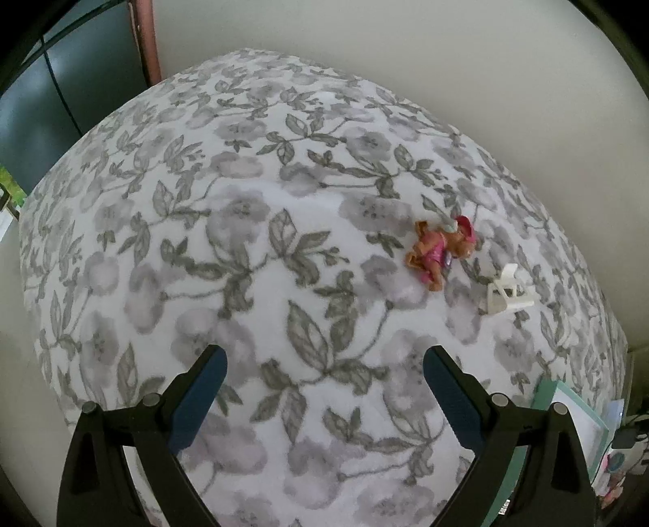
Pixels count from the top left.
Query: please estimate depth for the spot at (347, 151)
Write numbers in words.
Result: twenty-seven centimetres
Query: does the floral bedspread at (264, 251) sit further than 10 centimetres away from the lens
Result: yes
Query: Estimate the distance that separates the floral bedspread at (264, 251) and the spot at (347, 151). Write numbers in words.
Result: seventeen centimetres
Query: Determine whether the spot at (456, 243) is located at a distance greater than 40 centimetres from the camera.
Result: no
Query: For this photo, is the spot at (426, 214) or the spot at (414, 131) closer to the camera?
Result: the spot at (426, 214)
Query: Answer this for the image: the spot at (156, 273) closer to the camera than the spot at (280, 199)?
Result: yes
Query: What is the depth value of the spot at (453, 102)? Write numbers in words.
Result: thirty-two centimetres
